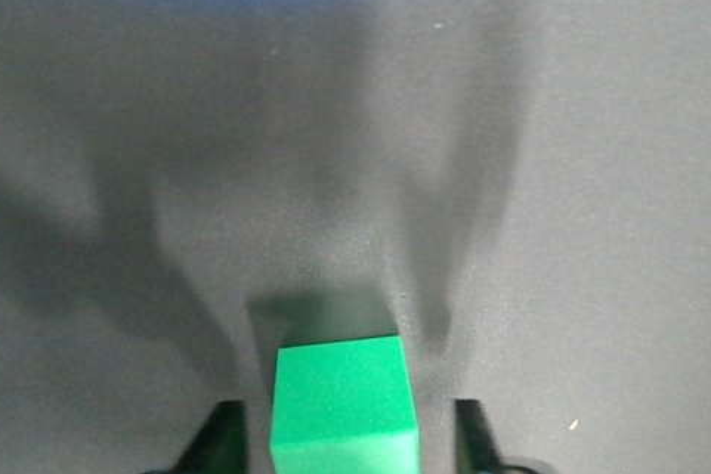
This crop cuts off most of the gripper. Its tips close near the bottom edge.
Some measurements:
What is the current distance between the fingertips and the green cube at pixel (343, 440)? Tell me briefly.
34 mm in a straight line.
